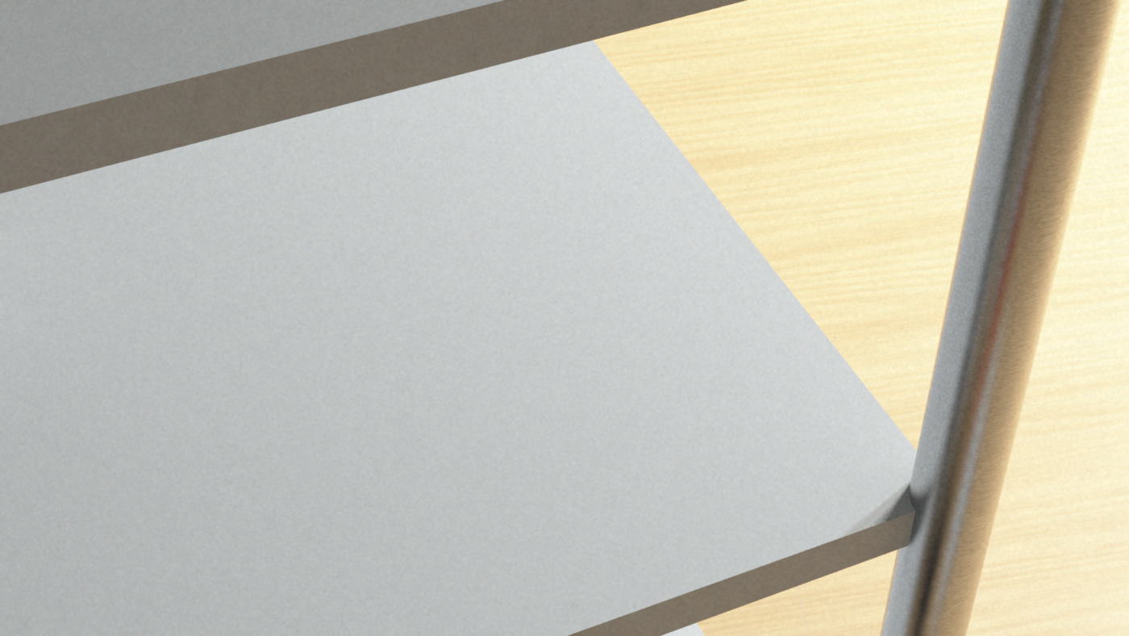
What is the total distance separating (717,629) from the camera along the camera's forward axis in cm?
73.1

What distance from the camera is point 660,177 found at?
461 millimetres

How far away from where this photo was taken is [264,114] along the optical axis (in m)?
0.263

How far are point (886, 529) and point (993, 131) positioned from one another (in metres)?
0.093

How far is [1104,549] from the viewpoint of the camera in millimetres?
762

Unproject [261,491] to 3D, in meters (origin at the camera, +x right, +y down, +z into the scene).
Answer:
(-0.057, 0.033, 0.391)

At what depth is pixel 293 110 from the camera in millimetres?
265

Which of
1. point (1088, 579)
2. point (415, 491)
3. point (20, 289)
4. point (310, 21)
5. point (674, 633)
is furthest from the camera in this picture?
point (1088, 579)

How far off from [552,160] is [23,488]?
0.141 metres

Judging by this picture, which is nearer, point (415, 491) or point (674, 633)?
point (415, 491)

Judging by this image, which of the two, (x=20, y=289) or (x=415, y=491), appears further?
(x=20, y=289)

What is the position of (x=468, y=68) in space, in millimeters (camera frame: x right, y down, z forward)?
(-13, -33, 273)

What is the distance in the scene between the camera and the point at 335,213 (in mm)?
449

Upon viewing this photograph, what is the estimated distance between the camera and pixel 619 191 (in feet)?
1.498

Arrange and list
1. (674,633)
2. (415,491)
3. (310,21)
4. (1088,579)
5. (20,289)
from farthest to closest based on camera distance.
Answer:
(1088,579) → (674,633) → (20,289) → (415,491) → (310,21)

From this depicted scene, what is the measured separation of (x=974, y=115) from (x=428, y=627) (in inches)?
25.03

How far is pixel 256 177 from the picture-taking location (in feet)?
1.502

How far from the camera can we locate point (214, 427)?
1.321 feet

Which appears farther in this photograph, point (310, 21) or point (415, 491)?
point (415, 491)

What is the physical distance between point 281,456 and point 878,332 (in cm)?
48.2

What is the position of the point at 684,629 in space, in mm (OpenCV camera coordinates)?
(31, 82, 544)

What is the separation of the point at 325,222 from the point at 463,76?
0.060m

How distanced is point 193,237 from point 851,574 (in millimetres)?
375
